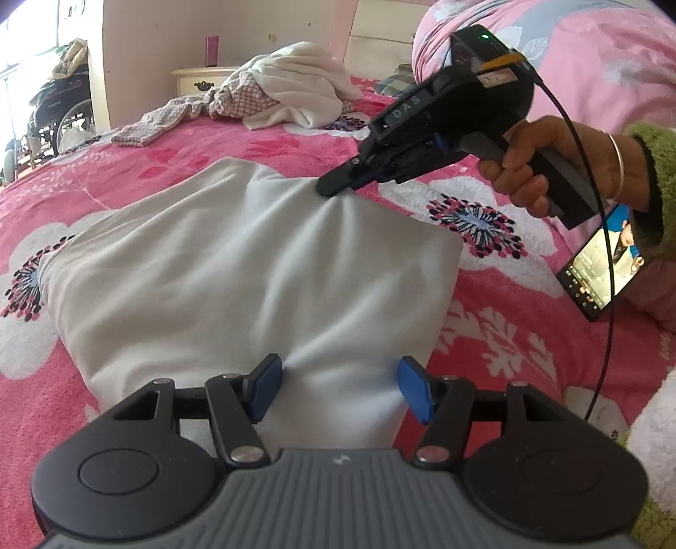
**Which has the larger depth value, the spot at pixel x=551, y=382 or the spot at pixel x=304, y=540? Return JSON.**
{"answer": "spot at pixel x=551, y=382"}

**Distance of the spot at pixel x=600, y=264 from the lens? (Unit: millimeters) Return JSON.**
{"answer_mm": 274}

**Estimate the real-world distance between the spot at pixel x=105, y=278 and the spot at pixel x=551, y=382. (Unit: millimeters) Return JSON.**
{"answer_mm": 340}

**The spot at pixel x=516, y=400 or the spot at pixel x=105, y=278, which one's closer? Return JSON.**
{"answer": "spot at pixel x=516, y=400"}

